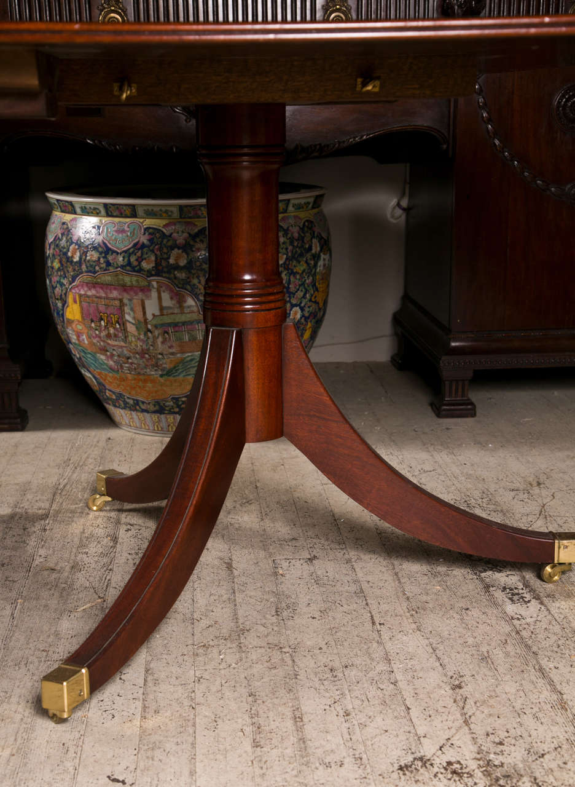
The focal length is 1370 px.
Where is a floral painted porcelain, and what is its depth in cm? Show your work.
Pixel: (161, 289)
Endpoints: (58, 325), (328, 235)
Apparent size = sqrt((328 - 58)^2 + (325 - 235)^2) = 285 px
Real size: about 49.2 cm
Depth = focal length * real size / apparent size = 1370 * 49.2 / 285 = 236.5 cm
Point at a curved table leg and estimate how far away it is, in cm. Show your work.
Pixel: (171, 530)
Endpoints: (67, 715), (241, 334)
Apparent size = sqrt((241 - 67)^2 + (715 - 334)^2) = 419 px
Real size: about 51.3 cm
Depth = focal length * real size / apparent size = 1370 * 51.3 / 419 = 167.7 cm
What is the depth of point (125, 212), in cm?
231.4
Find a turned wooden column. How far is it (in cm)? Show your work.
Pixel: (247, 246)
Endpoints: (238, 106), (261, 439)
Apparent size = sqrt((261 - 238)^2 + (439 - 106)^2) = 334 px
Real size: about 42.4 cm
Depth = focal length * real size / apparent size = 1370 * 42.4 / 334 = 173.9 cm
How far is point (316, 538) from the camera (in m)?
1.977
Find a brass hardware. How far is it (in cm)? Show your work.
Pixel: (64, 690)
Endpoints: (50, 717), (78, 666)
Apparent size = sqrt((78 - 50)^2 + (717 - 666)^2) = 58 px
Real size: about 6.5 cm
Depth = focal length * real size / apparent size = 1370 * 6.5 / 58 = 153.5 cm
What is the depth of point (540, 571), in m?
1.857
